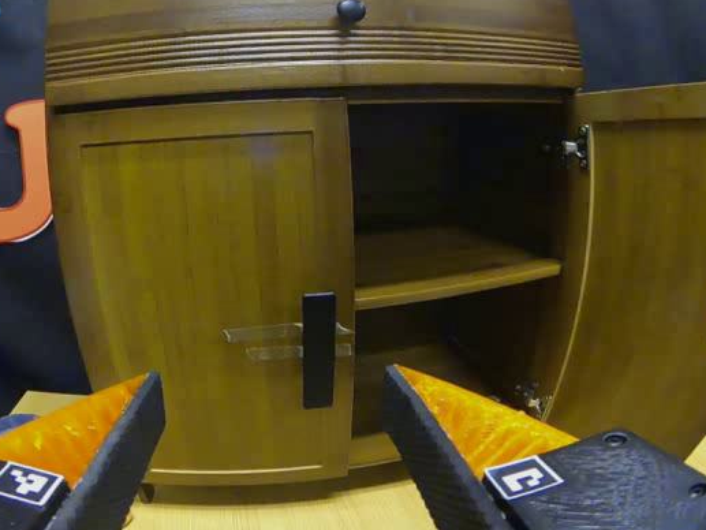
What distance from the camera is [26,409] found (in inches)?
25.22

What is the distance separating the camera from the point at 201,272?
1.199 ft

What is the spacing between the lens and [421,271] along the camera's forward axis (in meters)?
0.485

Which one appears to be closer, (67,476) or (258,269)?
(67,476)

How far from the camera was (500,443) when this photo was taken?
0.108m

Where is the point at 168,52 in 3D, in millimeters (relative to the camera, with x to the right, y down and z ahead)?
(-148, -194, 292)

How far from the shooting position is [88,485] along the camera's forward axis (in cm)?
7.6

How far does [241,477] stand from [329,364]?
9.17 inches

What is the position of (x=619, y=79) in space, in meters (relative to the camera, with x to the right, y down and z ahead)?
(0.719, -0.484, 0.887)

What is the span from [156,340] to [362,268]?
244mm

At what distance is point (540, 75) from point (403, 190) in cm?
38.6

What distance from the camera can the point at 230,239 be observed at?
362 millimetres

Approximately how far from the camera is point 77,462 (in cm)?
8.6

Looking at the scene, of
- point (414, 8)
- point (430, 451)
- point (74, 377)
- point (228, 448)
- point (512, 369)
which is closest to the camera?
point (430, 451)

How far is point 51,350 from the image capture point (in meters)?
0.717

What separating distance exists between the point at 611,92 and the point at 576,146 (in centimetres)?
8.1

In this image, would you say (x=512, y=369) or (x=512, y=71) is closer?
(x=512, y=71)

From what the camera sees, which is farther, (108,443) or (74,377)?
(74,377)

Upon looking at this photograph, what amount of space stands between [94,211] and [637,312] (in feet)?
1.720

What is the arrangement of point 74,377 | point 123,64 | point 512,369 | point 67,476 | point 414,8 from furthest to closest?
point 74,377 → point 512,369 → point 414,8 → point 123,64 → point 67,476

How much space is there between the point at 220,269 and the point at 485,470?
0.319 metres

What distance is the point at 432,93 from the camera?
37.1 cm

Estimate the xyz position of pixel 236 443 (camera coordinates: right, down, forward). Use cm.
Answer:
(-11.8, 23.3, 44.5)
